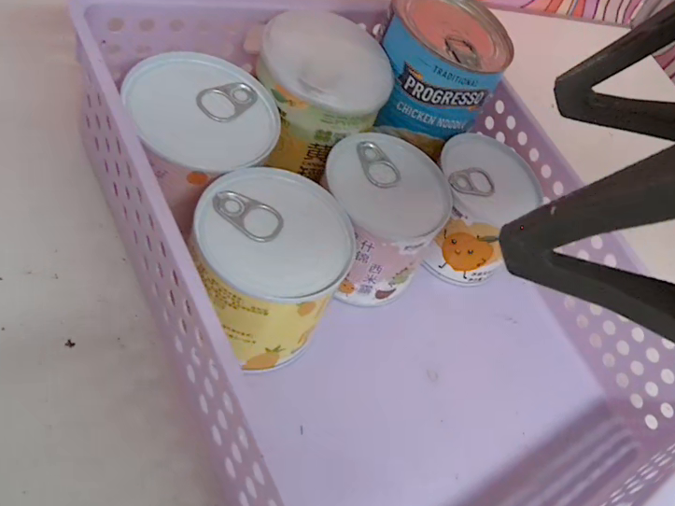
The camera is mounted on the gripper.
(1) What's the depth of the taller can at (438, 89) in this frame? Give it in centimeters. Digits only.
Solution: 37.1
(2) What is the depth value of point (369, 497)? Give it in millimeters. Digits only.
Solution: 320
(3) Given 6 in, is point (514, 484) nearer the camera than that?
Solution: no
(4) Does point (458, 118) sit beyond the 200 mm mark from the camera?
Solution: yes
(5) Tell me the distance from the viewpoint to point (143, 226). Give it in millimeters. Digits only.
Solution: 310
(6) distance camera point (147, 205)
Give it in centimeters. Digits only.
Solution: 28.3
